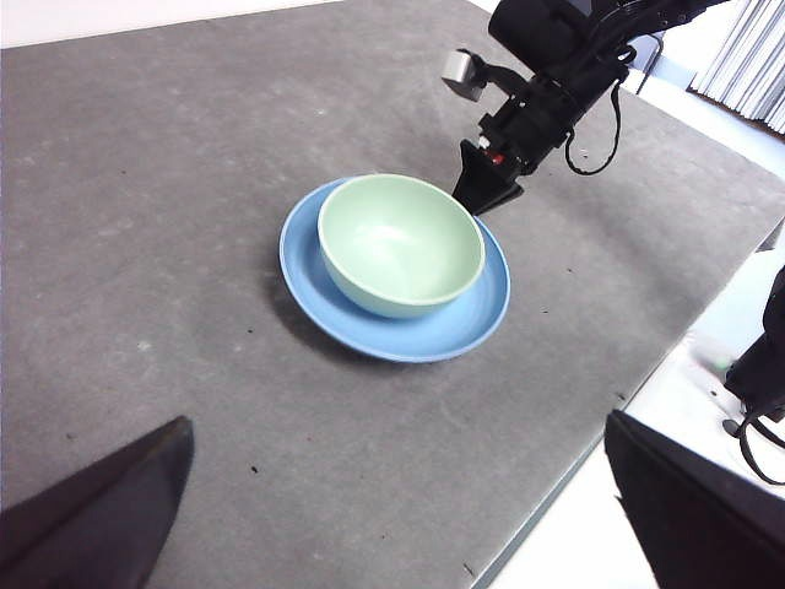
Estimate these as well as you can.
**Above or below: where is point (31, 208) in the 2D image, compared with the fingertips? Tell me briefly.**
In the 2D image, point (31, 208) is above the fingertips.

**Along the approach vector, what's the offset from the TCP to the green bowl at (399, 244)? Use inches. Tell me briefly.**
The green bowl at (399, 244) is 16.1 inches ahead.

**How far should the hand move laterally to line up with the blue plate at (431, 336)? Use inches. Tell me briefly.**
About 1.0 inches right.

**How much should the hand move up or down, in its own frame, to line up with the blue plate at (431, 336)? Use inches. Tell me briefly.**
Move 5.2 inches down.

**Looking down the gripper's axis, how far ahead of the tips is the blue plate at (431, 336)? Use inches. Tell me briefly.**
Estimated 13.2 inches.

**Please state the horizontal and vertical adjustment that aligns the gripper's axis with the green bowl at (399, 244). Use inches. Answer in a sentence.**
It's 0.1 inches left and 2.7 inches down in the gripper's frame.

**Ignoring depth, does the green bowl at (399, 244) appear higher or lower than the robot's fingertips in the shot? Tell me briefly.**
In the shot, the green bowl at (399, 244) appears higher than the robot's fingertips.

